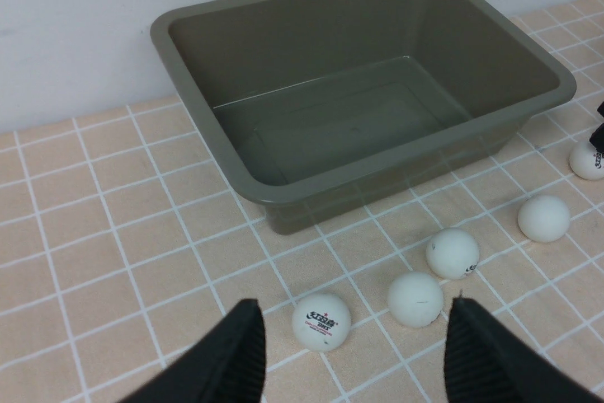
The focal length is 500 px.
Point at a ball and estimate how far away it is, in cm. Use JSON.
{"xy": [320, 315], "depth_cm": 31.8}
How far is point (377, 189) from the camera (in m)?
0.403
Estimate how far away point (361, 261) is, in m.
0.394
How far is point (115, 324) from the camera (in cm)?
33.7
